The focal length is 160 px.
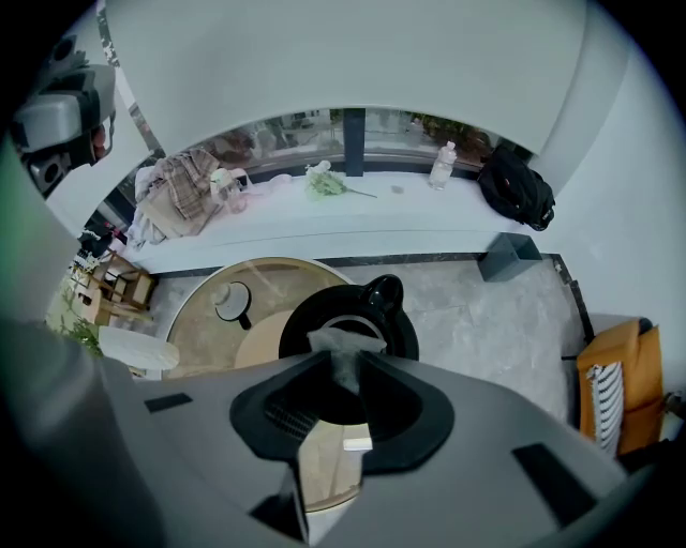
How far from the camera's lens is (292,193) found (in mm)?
628

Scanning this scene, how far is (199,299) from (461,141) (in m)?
1.278

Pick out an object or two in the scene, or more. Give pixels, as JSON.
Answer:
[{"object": "pale mesh tea bag", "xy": [340, 344]}, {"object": "black teapot", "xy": [364, 313]}, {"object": "window ledge", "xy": [354, 218]}, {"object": "round wooden table", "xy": [204, 341]}, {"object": "small white tag", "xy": [356, 442]}]

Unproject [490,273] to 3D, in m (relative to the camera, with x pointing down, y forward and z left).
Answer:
(0.006, 0.782, -0.879)

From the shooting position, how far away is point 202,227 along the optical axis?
0.547 metres

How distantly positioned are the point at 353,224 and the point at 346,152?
308mm

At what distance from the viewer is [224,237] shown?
1.960 feet

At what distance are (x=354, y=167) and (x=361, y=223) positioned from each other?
26.8cm

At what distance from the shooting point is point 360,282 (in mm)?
883

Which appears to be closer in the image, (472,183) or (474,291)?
(472,183)

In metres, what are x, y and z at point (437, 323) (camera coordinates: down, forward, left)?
(0.268, 0.756, -0.485)

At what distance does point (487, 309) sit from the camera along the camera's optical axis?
760 mm

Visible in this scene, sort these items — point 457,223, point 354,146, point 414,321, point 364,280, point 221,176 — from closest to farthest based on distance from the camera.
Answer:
1. point 221,176
2. point 354,146
3. point 457,223
4. point 414,321
5. point 364,280

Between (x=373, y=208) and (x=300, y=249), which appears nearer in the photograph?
(x=373, y=208)

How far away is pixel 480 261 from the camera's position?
87.4cm

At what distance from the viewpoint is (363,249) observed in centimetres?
78.2

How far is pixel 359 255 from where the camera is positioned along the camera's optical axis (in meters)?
0.823

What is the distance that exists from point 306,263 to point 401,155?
2.460 feet
